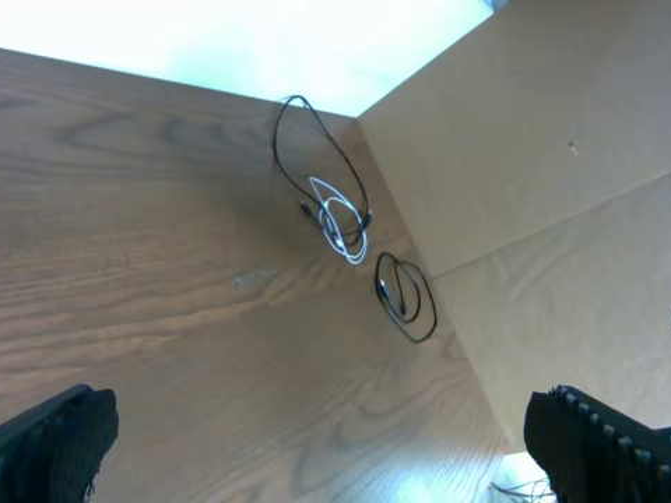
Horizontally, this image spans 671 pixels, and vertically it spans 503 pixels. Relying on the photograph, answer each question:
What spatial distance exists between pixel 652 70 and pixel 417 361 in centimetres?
62.9

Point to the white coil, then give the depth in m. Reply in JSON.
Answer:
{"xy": [341, 224], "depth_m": 0.837}

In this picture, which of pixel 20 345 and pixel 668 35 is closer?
pixel 20 345

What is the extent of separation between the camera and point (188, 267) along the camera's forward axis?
0.54 meters

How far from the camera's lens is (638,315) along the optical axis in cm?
81.8

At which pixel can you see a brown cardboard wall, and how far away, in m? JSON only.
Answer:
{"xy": [573, 168], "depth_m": 0.837}

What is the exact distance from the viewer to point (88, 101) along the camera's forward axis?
52.7cm

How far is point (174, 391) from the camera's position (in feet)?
1.51

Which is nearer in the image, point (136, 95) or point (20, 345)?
point (20, 345)

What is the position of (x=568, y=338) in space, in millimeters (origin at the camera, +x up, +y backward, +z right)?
(-169, -886, 451)

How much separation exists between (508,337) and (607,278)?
22.1 centimetres

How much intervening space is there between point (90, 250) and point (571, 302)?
823 millimetres

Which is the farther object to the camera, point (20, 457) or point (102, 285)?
point (102, 285)

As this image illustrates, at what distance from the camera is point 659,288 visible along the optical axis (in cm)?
79.5

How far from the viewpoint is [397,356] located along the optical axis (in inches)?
31.33

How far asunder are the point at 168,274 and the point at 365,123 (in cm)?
68.5

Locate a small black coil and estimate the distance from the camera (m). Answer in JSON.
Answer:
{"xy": [406, 296], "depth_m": 0.903}

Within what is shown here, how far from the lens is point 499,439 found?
961mm

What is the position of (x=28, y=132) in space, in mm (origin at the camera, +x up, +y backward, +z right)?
(123, -456, -316)

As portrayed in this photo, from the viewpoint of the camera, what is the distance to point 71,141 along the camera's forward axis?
0.49 meters
